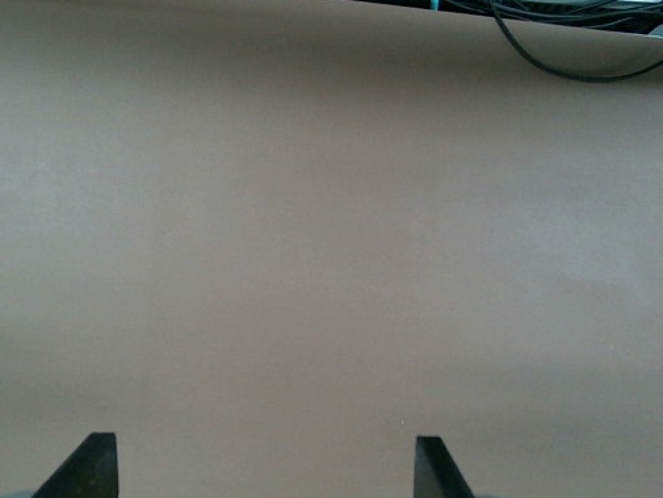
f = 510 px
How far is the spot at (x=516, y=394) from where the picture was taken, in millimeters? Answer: approximately 587 mm
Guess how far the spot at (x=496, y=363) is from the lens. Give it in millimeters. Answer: approximately 586 mm
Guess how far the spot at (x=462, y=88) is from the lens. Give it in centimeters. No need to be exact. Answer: approximately 59 cm
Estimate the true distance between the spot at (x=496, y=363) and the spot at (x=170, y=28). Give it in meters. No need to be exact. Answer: approximately 0.53 m
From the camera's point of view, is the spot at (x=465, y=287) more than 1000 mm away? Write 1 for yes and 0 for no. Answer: 0
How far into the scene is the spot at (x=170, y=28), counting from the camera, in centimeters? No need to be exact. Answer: approximately 57 cm
